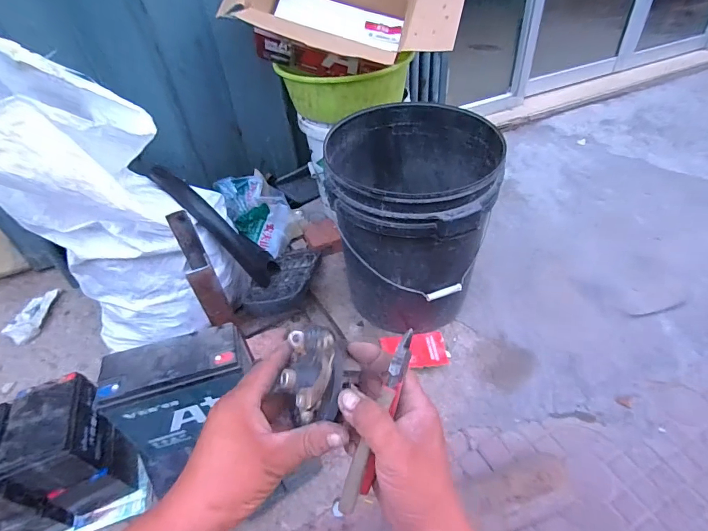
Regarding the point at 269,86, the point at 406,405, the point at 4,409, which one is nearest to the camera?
the point at 406,405

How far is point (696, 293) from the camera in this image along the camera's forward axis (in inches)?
37.81

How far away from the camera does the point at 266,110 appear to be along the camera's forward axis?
45.52 inches

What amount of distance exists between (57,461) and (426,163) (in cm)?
89.5

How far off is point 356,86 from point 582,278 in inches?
29.32

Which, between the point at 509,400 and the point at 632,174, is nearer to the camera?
the point at 509,400

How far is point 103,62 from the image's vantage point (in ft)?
3.04

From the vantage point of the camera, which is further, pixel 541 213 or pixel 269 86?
pixel 541 213

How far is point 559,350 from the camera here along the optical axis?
882 millimetres

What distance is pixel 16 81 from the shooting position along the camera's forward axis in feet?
2.16

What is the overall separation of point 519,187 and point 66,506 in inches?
57.17

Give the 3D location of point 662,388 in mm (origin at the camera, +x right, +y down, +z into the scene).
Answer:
(705, 282, 850)

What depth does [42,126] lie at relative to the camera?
0.56 m

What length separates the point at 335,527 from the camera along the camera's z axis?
698mm

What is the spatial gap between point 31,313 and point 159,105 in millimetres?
622

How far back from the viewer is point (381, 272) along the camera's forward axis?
806mm

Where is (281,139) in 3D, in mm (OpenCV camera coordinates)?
(-219, -381, 1206)

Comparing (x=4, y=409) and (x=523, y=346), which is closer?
(x=4, y=409)

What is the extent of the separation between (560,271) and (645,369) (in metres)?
0.30

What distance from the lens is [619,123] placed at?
1.68 m

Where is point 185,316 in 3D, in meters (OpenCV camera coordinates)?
(-0.373, 0.115, 0.880)

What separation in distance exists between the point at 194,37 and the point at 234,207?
1.371 feet

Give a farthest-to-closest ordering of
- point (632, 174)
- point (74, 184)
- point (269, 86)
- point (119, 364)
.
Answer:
point (632, 174), point (269, 86), point (74, 184), point (119, 364)
